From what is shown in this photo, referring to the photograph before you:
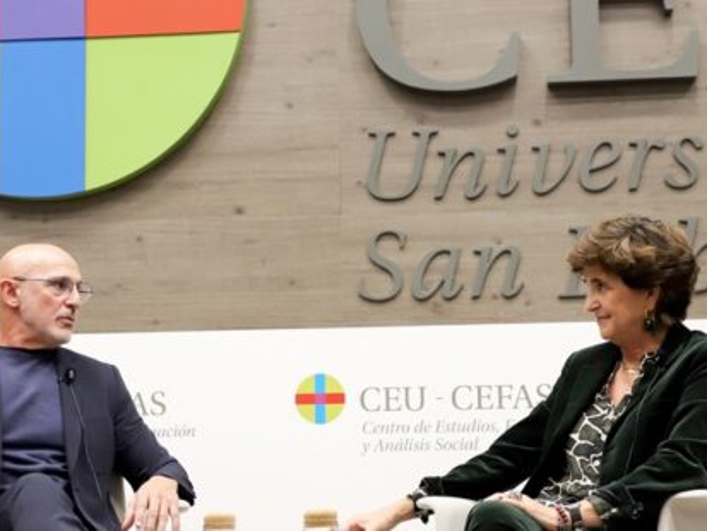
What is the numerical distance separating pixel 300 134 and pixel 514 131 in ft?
2.17

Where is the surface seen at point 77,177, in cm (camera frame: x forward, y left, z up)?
(459, 86, 27)

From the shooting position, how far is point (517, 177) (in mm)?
4555

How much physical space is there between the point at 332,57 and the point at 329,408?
3.64 ft

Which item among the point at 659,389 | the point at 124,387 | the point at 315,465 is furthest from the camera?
the point at 315,465

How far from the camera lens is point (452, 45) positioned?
463 cm

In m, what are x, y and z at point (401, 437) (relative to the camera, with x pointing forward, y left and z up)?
(4.36, -0.14, -0.50)

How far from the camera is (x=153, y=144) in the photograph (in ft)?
15.1

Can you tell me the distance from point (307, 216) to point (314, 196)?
7 centimetres

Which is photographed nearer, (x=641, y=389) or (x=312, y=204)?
(x=641, y=389)

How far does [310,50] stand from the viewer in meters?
4.66

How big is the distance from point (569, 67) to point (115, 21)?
142 cm

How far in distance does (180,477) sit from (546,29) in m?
2.16

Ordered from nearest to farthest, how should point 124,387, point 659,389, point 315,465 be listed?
1. point 659,389
2. point 124,387
3. point 315,465

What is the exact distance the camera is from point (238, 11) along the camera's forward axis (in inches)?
182

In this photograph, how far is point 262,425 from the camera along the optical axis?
4384mm

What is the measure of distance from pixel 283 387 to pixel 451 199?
2.55ft

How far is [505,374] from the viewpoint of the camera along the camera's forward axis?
4.35m

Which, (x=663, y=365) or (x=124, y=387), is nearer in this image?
(x=663, y=365)

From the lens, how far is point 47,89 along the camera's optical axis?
15.2 ft

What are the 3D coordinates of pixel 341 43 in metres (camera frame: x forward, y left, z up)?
(4.66, 0.04, 0.70)

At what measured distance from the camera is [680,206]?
177 inches
